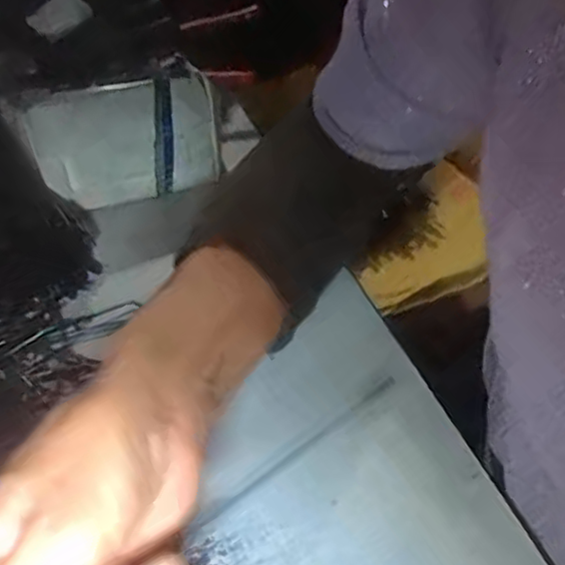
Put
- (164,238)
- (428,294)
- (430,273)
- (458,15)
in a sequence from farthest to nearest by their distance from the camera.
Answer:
(430,273) → (428,294) → (164,238) → (458,15)

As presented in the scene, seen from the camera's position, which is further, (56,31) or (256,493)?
(56,31)

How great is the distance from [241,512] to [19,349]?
15.1cm

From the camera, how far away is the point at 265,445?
1.041 ft

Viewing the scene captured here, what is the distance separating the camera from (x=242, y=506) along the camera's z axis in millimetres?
295

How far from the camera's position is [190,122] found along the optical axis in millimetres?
444

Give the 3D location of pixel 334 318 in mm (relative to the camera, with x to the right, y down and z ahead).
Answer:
(28, 19, 361)

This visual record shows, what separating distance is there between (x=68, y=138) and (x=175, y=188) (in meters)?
0.079

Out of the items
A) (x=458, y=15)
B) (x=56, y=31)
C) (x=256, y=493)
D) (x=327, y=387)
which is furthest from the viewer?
(x=56, y=31)

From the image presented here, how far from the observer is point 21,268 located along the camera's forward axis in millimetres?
386

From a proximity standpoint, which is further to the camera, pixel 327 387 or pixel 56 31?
pixel 56 31

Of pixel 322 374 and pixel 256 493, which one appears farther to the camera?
pixel 322 374

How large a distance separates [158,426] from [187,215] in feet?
0.785

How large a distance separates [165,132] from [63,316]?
0.141m

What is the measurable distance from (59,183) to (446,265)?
456mm

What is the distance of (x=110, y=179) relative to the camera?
440mm

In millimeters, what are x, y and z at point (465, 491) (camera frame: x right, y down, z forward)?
(78, 90, 297)

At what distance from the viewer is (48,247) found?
0.395 metres

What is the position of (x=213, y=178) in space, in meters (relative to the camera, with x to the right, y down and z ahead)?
(-0.048, -0.072, 0.467)

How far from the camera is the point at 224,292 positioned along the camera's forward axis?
281mm

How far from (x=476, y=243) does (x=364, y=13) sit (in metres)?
0.489

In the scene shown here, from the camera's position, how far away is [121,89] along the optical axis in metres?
0.417

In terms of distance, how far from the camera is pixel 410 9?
25.9cm
